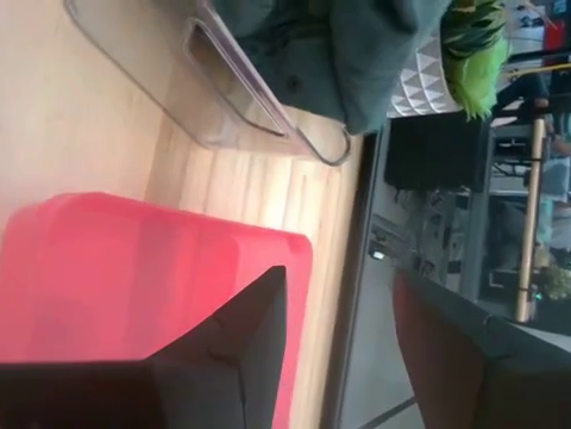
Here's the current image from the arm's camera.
Question: How far back from the lens is point 471,26? Answer in inches. Round it. Don't use digits.
Answer: twelve inches

Question: Kindly provide the distance between point 49,287 and point 471,26. Answer in inches. Round it. Don't use digits.
Answer: fourteen inches

Question: Estimate the distance from the camera to point 73,68. Answer in inches. Round it. Don't use digits.
Answer: nine inches

Question: Pick the farther one: point 440,340 or point 464,290.
Answer: point 464,290

Question: How far is point 93,31 from where the picture was taken? Answer in inches. Round it. Don't use digits.
Answer: nine inches

Question: What depth would a depth sensor at the camera report for point 414,201? Answer in inches. Round it. Don't use digits.
Answer: one hundred four inches

